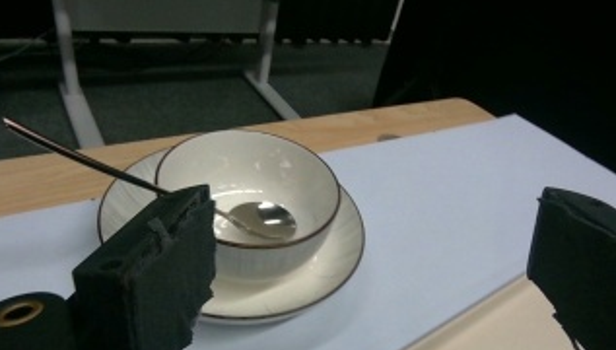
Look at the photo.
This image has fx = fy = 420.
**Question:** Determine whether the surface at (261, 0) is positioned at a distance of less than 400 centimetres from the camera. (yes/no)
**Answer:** Yes

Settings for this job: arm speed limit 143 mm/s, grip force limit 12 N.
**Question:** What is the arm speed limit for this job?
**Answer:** The arm speed limit is 143 mm/s.

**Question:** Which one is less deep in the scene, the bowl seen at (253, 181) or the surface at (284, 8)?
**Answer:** The bowl seen at (253, 181)

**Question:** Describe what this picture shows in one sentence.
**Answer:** A white bowl with a dark rim and a metal spoon in it sits on a matching plate on a table, with dark gripper fingers at the left and right.

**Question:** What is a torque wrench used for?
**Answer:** A torque wrench is used to tighten a bolt or nut to a specific torque.

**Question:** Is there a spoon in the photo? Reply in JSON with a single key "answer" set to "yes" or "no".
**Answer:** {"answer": "yes"}

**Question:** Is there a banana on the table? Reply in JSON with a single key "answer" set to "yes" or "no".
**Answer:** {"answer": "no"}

